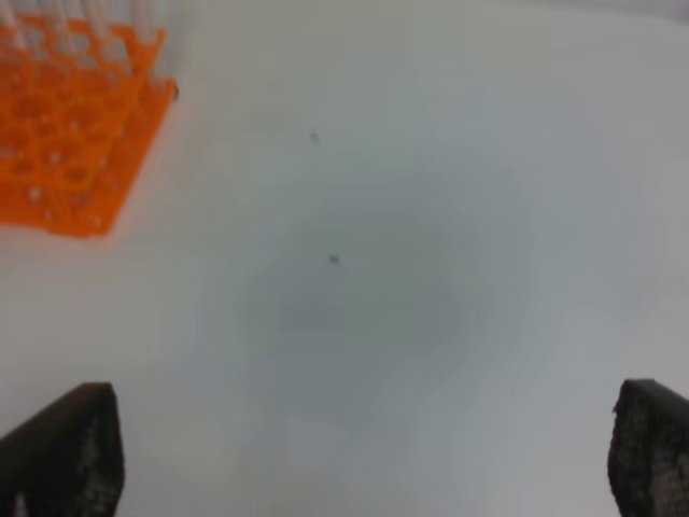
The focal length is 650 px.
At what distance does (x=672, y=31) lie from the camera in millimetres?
588

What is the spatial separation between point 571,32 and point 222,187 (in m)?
0.349

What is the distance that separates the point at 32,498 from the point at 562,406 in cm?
33.2

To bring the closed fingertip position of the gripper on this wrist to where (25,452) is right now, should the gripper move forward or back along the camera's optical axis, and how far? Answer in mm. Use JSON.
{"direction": "back", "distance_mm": 30}

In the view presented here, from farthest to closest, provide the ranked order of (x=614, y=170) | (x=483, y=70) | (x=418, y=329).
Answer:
(x=483, y=70)
(x=614, y=170)
(x=418, y=329)

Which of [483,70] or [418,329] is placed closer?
[418,329]

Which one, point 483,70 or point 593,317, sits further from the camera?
point 483,70

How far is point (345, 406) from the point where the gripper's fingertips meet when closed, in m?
0.255

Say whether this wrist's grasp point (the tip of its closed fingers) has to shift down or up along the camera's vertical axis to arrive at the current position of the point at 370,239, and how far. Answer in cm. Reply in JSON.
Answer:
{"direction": "up", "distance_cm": 4.7}

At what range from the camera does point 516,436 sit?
359mm

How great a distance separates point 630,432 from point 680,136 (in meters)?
0.463

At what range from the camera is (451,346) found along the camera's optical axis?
1.291 feet

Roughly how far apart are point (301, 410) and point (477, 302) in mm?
132

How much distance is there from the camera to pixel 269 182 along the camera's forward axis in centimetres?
47.6

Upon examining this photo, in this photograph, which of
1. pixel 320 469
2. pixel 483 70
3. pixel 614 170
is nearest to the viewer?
pixel 320 469

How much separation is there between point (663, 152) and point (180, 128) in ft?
1.216

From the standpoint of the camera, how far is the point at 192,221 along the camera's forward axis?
0.453 m

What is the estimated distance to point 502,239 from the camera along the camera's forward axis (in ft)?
1.458

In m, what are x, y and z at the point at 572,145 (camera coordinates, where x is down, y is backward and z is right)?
(-0.089, -0.500, 0.176)

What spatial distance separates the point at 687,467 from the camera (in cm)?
9.9

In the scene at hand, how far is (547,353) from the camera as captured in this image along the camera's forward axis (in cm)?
39.1

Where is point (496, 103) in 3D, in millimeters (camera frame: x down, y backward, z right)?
(-129, -531, 126)

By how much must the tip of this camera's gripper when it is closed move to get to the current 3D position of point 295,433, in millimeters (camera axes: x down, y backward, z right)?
(64, -240, -30)

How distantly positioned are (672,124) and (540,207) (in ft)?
0.477

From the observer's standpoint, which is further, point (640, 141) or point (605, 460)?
point (640, 141)

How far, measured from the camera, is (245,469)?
348 mm

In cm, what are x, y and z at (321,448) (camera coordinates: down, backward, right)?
(10.1, -35.4, -1.1)
